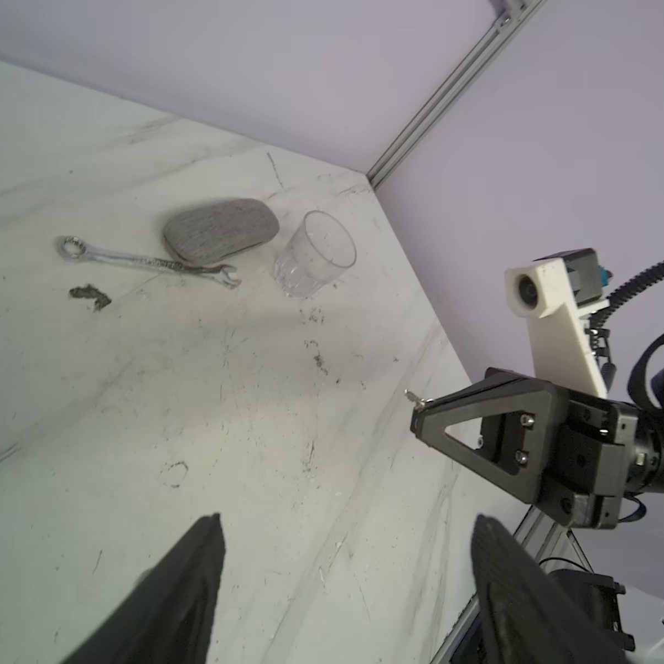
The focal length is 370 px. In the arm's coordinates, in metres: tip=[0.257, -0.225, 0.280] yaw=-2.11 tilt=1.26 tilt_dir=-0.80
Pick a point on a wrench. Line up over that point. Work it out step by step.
Wrench: at (72, 247)
Spot straight below the gripper: (105, 625)
Error right in the image ≈ -0.130 m
Error up in the image ≈ 0.259 m
Image right, in the arm's axes = (cos(yaw), sin(yaw)) = (cos(-2.11), sin(-2.11)) = (-0.513, -0.858)
Image up, in the arm's axes = (-sin(yaw), cos(yaw)) = (0.858, -0.513)
Move = error right · image right + error up · image up = -0.130 · (-0.513, -0.858) + 0.259 · (0.858, -0.513) = (0.289, -0.021) m
Target = tip + move = (0.257, -0.225) + (0.289, -0.021) = (0.546, -0.246) m
Length of the move = √(0.289² + (-0.021)²) = 0.290 m
Lined up before the move (within 0.02 m)? 0.290 ≥ 0.02, so no
